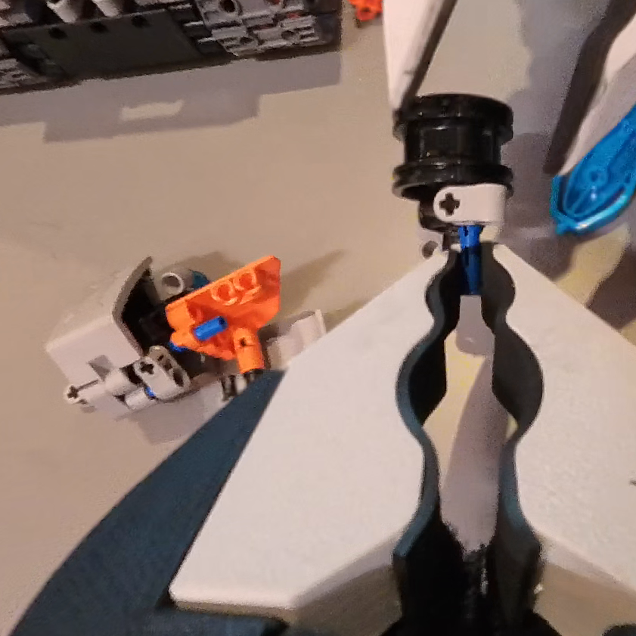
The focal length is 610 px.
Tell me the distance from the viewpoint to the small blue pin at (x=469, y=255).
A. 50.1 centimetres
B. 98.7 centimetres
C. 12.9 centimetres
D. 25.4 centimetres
C
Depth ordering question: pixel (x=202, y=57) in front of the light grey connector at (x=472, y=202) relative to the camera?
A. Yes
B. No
B
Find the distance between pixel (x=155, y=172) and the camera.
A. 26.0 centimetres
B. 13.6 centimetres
A
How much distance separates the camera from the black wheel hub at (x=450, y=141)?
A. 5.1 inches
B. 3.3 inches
A
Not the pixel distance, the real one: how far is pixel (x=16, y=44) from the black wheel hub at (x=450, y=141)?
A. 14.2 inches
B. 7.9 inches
B
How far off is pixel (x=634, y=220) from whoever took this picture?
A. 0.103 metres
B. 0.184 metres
B
